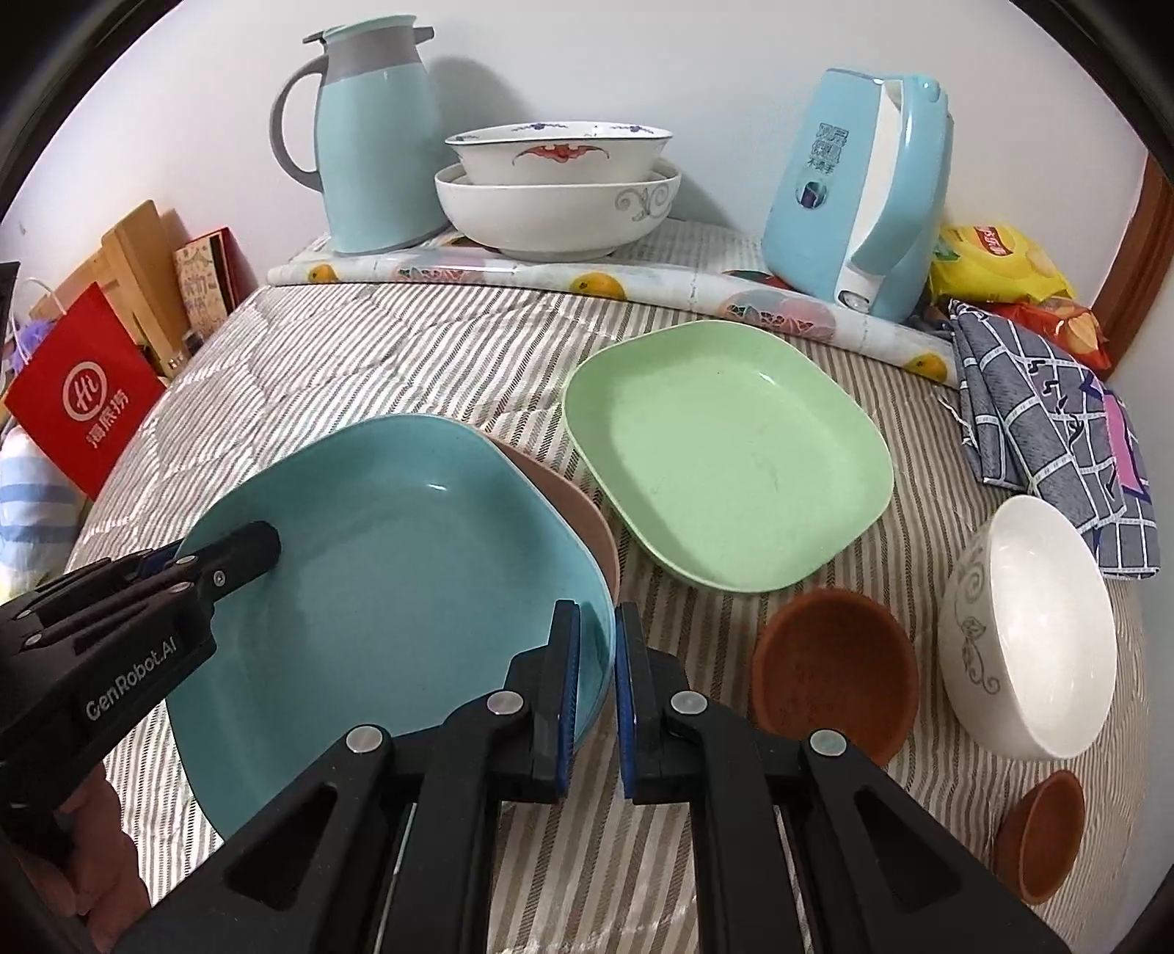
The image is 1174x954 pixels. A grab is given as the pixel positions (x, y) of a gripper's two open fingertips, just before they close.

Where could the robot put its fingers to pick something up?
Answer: [[806, 484], [885, 568]]

